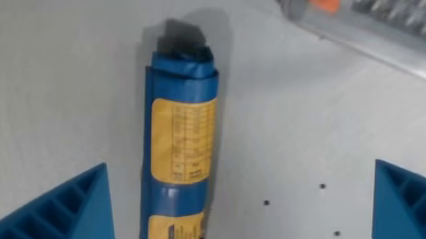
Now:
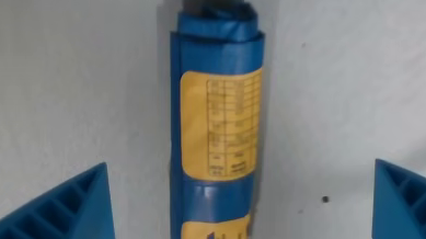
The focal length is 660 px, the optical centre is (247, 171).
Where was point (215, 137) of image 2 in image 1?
[177, 150]
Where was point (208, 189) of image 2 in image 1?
[171, 190]
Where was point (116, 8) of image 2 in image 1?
[104, 45]
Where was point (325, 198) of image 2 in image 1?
[266, 202]
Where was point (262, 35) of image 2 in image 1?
[217, 73]
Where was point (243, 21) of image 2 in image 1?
[202, 62]
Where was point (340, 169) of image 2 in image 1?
[278, 179]
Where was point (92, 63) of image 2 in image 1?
[83, 86]
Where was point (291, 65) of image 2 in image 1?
[241, 95]
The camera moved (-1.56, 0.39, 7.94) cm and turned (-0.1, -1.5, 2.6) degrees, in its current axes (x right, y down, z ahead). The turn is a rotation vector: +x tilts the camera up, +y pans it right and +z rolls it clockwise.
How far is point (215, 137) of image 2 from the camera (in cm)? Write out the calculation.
In image 1: (177, 150)
Lens distortion: small
Without the rotation = (177, 150) rotated by (0.1, 1.5, -2.6) degrees = (194, 152)
Shift in x = 194 - 215 = -21 px
Pixels from centre = 194 - 247 = -53 px
Depth = (focal length · move right - pixels from centre · move ahead) / shift = (660 · (-1.56) - (-53) · 7.94) / (-21) = (-1029.6 - (-420.82)) / (-21) = -608.78 / (-21) = 29.0 cm
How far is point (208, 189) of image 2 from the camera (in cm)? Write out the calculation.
In image 1: (171, 190)
Lens distortion: small
Without the rotation = (171, 190) rotated by (0.1, 1.5, -2.6) degrees = (189, 192)
Shift in x = 189 - 208 = -19 px
Pixels from centre = 189 - 247 = -58 px
Depth = (focal length · move right - pixels from centre · move ahead) / shift = (660 · (-1.56) - (-58) · 7.94) / (-19) = (-1029.6 - (-460.52)) / (-19) = -569.08 / (-19) = 30.0 cm
